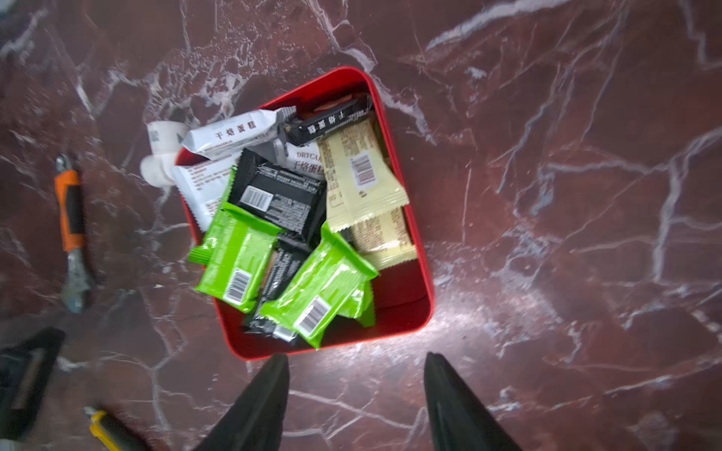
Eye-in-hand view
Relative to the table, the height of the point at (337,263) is 2.5 in.
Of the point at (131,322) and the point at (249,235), the point at (249,235) is higher.
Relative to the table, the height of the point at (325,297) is 2.6 in.
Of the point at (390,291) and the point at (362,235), the point at (390,291) is lower.
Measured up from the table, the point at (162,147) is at 1.4 in.
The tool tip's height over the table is 5.9 in.
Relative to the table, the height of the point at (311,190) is 1.9 in.
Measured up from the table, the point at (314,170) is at 1.3 in.
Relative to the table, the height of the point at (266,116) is 2.4 in.
